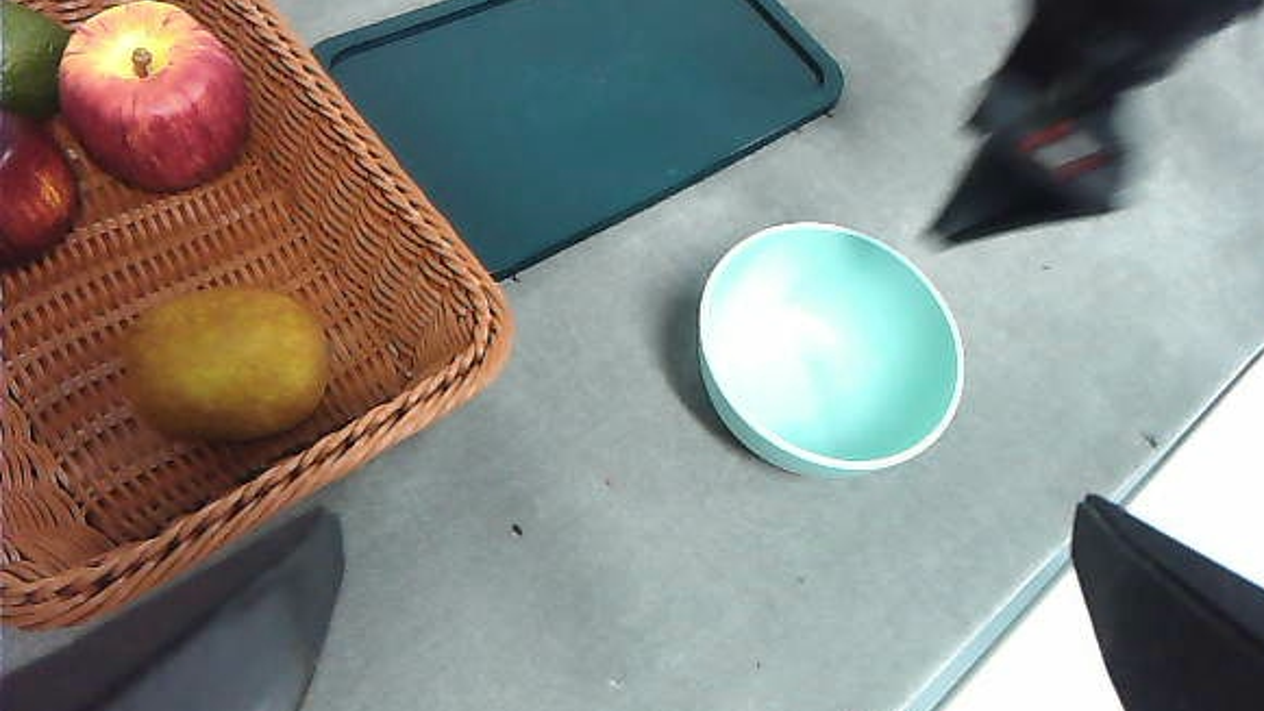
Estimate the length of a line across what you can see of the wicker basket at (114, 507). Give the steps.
Physical size: about 19.3 cm
Edges: (27, 265), (479, 265)
Size in the image = 479 - 27 = 452 px
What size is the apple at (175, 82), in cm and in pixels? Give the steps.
Physical size: about 6.9 cm
Edges: (78, 141), (229, 51)
Size in the image = sqrt((229 - 78)^2 + (141 - 51)^2) = 176 px
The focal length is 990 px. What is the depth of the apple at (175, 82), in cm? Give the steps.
Depth = focal length * physical size / size in the image = 990 * 6.9 / 176 = 38.8 cm
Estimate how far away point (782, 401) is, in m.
0.47
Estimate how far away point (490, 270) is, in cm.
45.9
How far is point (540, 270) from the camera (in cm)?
47.4
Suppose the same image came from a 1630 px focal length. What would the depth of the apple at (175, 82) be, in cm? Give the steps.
Depth = focal length * physical size / size in the image = 1630 * 6.9 / 176 = 63.9 cm
